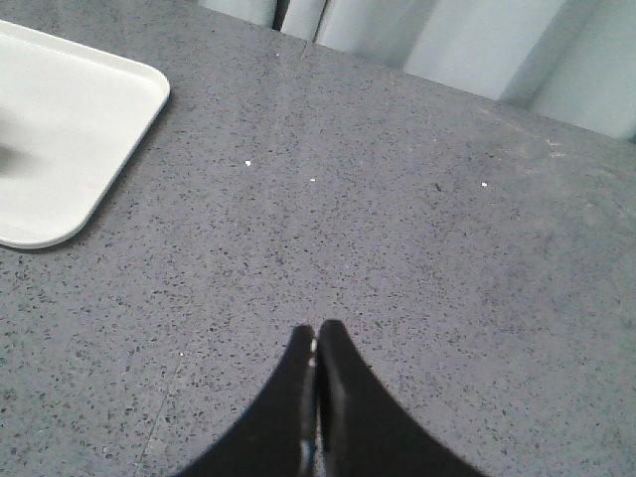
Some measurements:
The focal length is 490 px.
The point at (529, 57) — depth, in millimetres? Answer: 564 millimetres
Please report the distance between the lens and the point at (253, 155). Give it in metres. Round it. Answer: 0.43 metres
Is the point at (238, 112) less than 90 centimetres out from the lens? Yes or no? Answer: yes
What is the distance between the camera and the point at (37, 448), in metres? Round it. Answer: 0.25 metres
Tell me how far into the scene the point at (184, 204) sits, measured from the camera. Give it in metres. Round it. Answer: 0.38 metres
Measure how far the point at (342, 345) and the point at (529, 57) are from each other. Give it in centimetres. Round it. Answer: 57 centimetres
